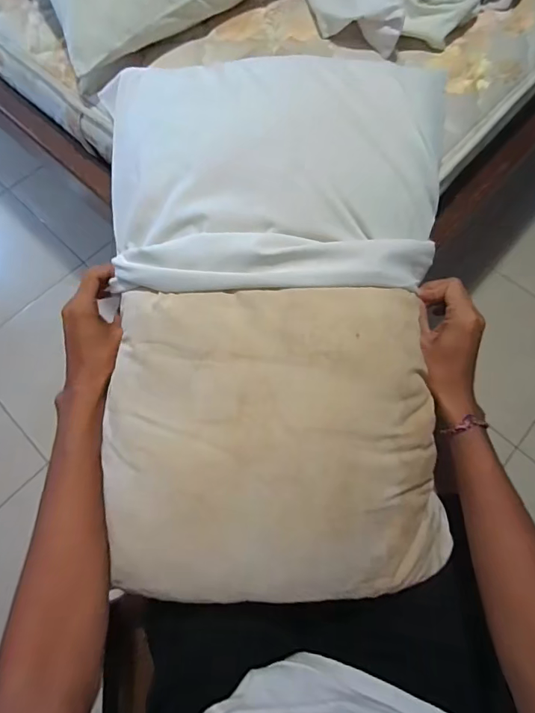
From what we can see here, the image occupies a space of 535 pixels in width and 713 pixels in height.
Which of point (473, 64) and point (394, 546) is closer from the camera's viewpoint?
point (394, 546)

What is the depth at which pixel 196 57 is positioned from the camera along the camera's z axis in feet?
2.169

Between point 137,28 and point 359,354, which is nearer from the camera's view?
point 359,354

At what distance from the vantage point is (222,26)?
0.682 meters

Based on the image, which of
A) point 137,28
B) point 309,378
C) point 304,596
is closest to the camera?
point 309,378

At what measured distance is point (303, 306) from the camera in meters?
0.386

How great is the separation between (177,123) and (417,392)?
36.3 centimetres

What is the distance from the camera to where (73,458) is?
0.446 metres

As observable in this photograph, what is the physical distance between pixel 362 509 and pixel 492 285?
1.098 metres

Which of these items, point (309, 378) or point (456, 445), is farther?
point (456, 445)

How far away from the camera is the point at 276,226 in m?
0.404

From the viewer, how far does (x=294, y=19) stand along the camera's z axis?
0.681 meters

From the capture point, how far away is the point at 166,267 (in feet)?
1.371

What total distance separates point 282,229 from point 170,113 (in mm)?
183

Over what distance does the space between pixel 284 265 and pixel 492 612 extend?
0.354m

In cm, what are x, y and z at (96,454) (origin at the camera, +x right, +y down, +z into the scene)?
(-17.2, 9.7, 45.5)

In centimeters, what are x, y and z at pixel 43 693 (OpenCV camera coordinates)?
(-16.7, 25.0, 35.1)

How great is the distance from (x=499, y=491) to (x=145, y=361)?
34.9cm

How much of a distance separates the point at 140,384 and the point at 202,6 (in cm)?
60.1

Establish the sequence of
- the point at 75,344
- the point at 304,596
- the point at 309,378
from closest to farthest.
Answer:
1. the point at 309,378
2. the point at 304,596
3. the point at 75,344

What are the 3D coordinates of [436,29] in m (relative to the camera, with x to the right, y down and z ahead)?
(0.254, -0.490, 0.612)

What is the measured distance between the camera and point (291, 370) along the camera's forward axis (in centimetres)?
38.7

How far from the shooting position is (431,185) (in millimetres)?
445
